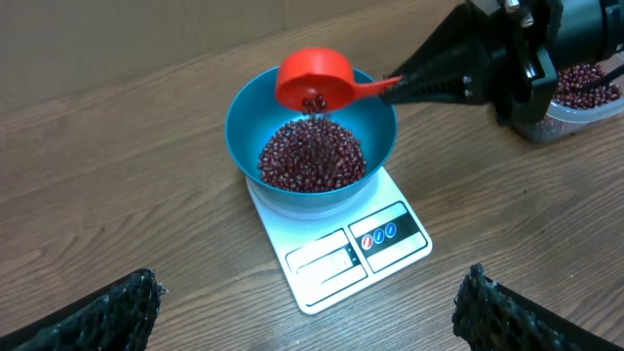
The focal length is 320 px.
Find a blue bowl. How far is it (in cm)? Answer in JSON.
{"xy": [256, 113], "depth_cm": 35.2}
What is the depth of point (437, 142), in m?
0.414
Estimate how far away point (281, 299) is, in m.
0.320
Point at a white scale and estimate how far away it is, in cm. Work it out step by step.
Position in the image: (343, 244)
Endpoints: (274, 249), (401, 194)
Size in pixels = √((401 - 274)² + (249 - 194)²) = 138 px
Real size ≈ 15.0 cm
Distance = focal length · real size / size in pixels = 320 · 15.0 / 138 = 34.8 cm
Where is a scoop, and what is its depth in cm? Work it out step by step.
Position in the image: (315, 73)
Endpoints: (278, 78), (397, 82)
Size in pixels = √((397 - 278)² + (82 - 78)²) = 119 px
Real size ≈ 9.0 cm
Distance = focal length · real size / size in pixels = 320 · 9.0 / 119 = 24.2 cm
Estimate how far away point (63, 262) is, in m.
0.347
